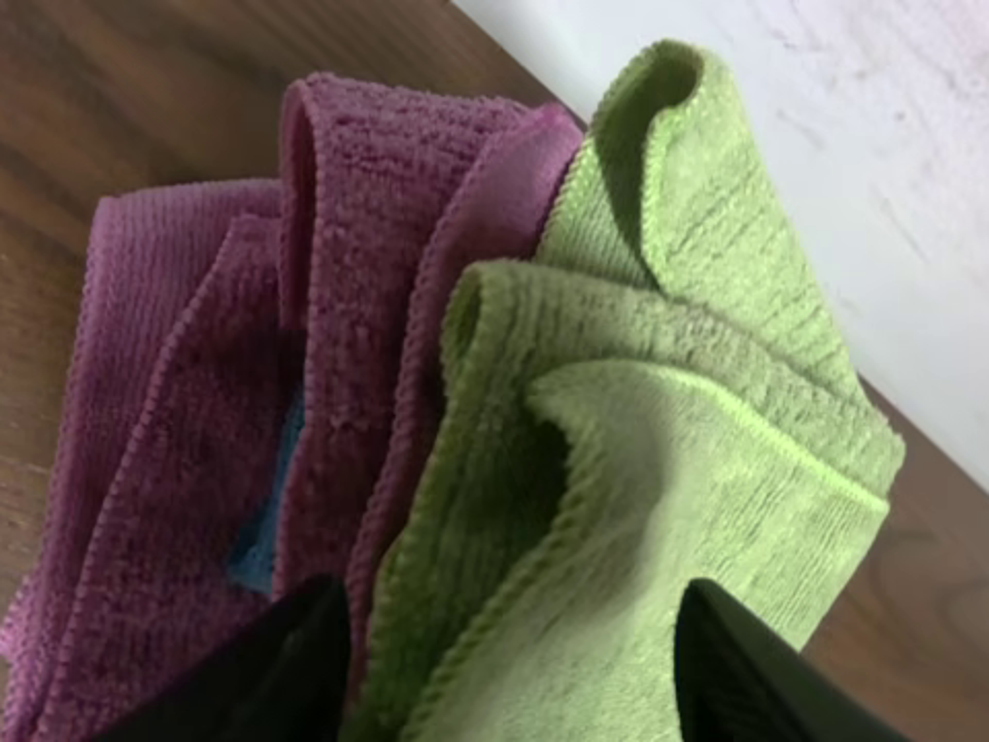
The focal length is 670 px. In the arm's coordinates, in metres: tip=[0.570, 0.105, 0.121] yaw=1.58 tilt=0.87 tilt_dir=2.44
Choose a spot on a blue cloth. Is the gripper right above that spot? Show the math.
Blue cloth: pixel (252, 549)
Where the gripper would land: (478, 603)
Offset right in the image ≈ -0.013 m
Offset up in the image ≈ 0.003 m
Image right, in the arm's axes = (cos(yaw), sin(yaw)) = (cos(1.58), sin(1.58)) = (-0.009, 1.000)
Image up, in the arm's axes = (-sin(yaw), cos(yaw)) = (-1.000, -0.009)
Move = offset right × image right + offset up × image up = -0.013 × (-0.009, 1.000) + 0.003 × (-1.000, -0.009) = (-0.003, -0.013) m
Goal = tip + move = (0.570, 0.105) + (-0.003, -0.013) = (0.567, 0.092) m
Distance to move = √((-0.003)² + (-0.013)²) = 0.013 m
Lined up (within 0.02 m)? 0.013 < 0.02, so yes
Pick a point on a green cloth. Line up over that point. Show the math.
Green cloth: pixel (670, 446)
Where the gripper would land: (478, 603)
Offset right in the image ≈ 0.036 m
Offset up in the image ≈ 0.025 m
Image right, in the arm's axes = (cos(yaw), sin(yaw)) = (cos(1.58), sin(1.58)) = (-0.009, 1.000)
Image up, in the arm's axes = (-sin(yaw), cos(yaw)) = (-1.000, -0.009)
Move = offset right × image right + offset up × image up = 0.036 × (-0.009, 1.000) + 0.025 × (-1.000, -0.009) = (-0.025, 0.036) m
Goal = tip + move = (0.570, 0.105) + (-0.025, 0.036) = (0.545, 0.141) m
Distance to move = √((-0.025)² + 0.036²) = 0.044 m
Already lined up (within 0.02 m)? 0.044 ≥ 0.02, so no
